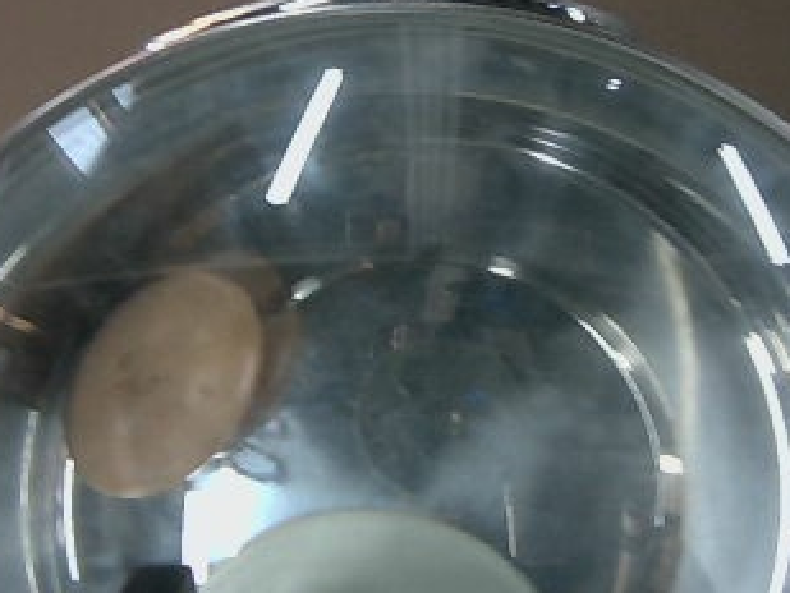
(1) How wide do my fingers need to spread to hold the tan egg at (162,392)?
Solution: 40mm
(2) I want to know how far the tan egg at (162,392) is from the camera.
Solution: 275mm
